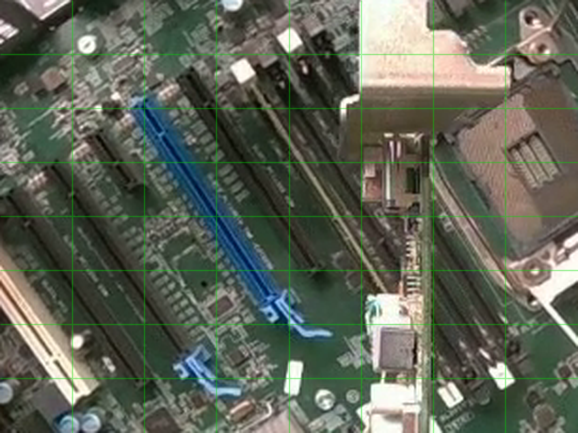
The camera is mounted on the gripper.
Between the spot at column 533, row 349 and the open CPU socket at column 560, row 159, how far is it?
About 7.7 centimetres apart.
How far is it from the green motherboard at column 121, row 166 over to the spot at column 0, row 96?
Approximately 5.6 centimetres.
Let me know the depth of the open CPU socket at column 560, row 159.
Somewhere near 29.1 centimetres.
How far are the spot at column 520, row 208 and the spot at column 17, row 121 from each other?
I get 19.9 centimetres.
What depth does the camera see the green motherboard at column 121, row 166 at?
It's about 28.8 centimetres away.
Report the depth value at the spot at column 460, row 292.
The camera is 29.3 centimetres from the spot at column 460, row 292.
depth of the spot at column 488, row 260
29.2 centimetres or so.
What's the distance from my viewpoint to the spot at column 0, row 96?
It's about 30.1 centimetres away.
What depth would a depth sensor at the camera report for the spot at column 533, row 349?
Approximately 29.4 centimetres.
